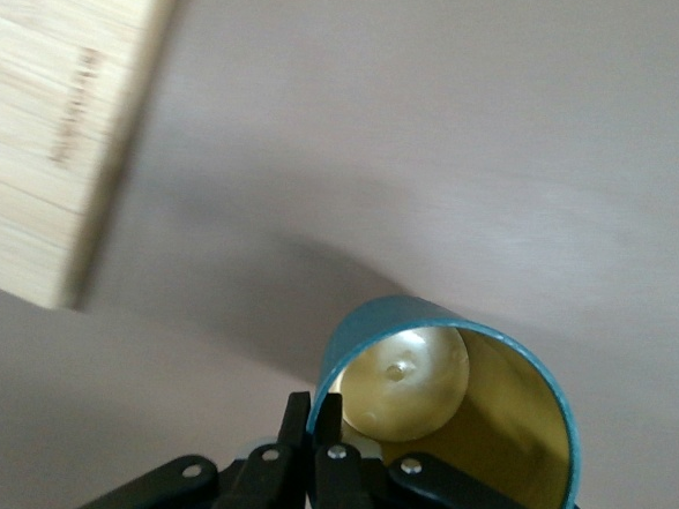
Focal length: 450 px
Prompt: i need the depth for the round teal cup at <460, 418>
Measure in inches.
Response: approximately 8.1 in

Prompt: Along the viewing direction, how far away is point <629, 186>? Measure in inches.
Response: approximately 9.5 in

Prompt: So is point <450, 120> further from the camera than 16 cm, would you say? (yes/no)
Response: yes

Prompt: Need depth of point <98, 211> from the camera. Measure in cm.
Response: approximately 27.1 cm

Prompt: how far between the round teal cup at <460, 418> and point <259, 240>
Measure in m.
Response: approximately 0.148 m

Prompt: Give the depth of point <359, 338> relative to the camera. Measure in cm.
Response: approximately 14.1 cm

